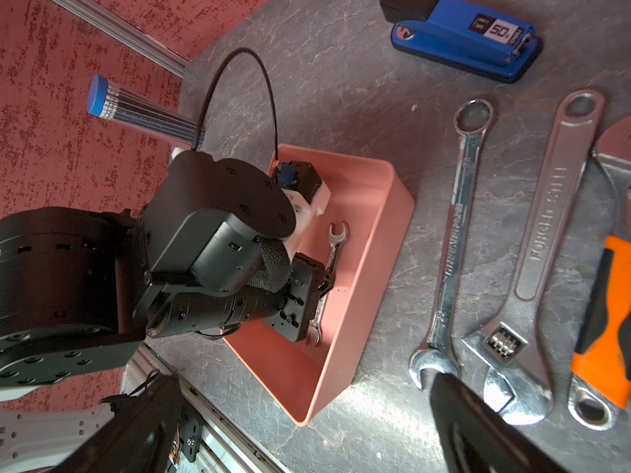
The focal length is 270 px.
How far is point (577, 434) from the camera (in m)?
0.192
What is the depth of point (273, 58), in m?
0.489
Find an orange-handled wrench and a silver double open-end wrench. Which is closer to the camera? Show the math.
Orange-handled wrench: at (608, 370), depth ≈ 17.8 cm
Silver double open-end wrench: at (433, 356), depth ≈ 25.2 cm
Depths: 17.8 < 25.2
Closer to the camera: orange-handled wrench
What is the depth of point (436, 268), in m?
0.267
